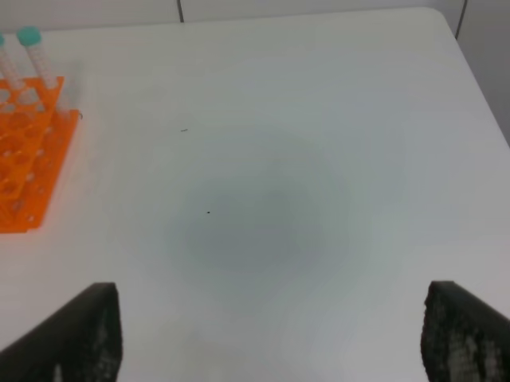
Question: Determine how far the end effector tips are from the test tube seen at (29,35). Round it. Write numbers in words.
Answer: eighteen inches

